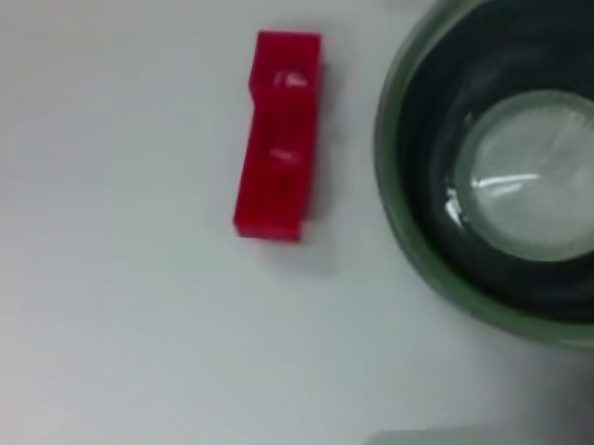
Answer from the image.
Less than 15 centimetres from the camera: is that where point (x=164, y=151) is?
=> no
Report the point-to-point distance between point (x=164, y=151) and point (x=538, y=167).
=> 9.3 centimetres
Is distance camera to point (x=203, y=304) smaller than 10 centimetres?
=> no
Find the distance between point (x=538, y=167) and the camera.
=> 20.5 centimetres
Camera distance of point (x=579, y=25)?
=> 18.9 centimetres
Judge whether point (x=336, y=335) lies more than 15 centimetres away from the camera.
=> yes
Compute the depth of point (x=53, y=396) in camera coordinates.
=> 21.6 centimetres
